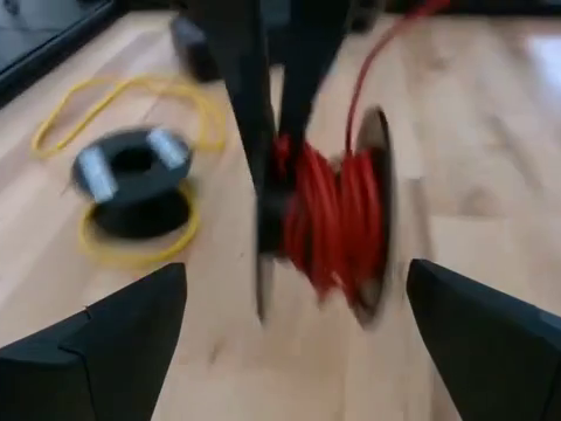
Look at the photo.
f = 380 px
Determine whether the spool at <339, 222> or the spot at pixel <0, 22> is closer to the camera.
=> the spool at <339, 222>
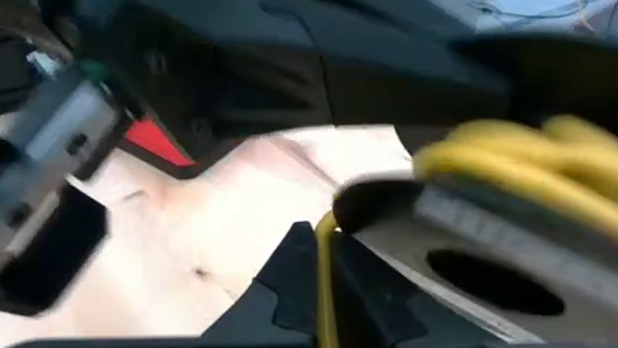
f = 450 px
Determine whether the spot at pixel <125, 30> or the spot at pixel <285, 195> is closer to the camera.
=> the spot at pixel <125, 30>
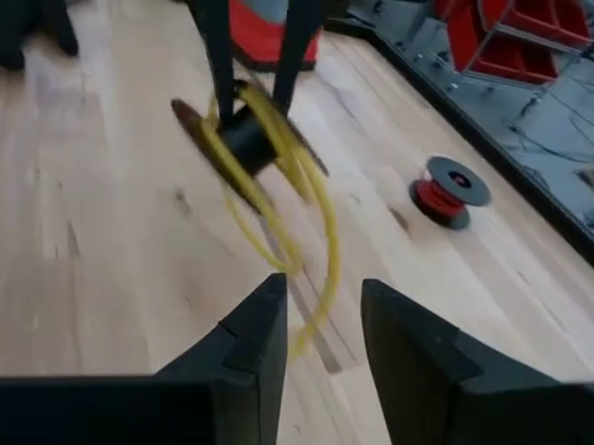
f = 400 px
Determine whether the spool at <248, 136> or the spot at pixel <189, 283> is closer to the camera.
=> the spool at <248, 136>
